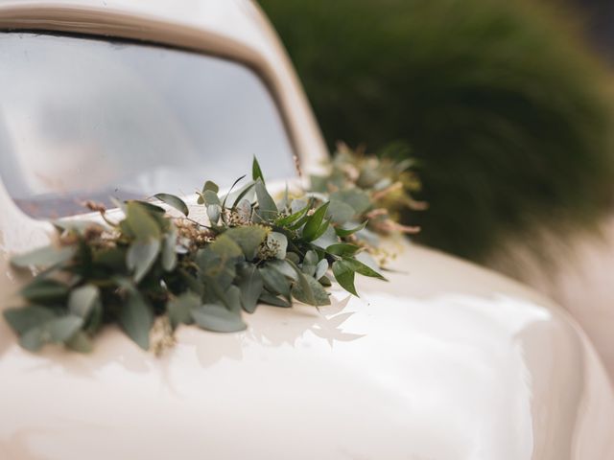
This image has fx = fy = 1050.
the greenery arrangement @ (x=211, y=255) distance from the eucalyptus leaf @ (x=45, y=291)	0.2m
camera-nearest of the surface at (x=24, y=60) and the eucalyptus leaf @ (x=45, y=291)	the eucalyptus leaf @ (x=45, y=291)
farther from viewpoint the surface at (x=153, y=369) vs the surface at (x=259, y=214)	the surface at (x=259, y=214)
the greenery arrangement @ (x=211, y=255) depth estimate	1.3m
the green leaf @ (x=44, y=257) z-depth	1.2m
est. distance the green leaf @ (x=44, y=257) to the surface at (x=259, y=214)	0.3m
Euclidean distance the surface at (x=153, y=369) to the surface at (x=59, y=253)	0.2m
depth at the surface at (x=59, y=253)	1.2m
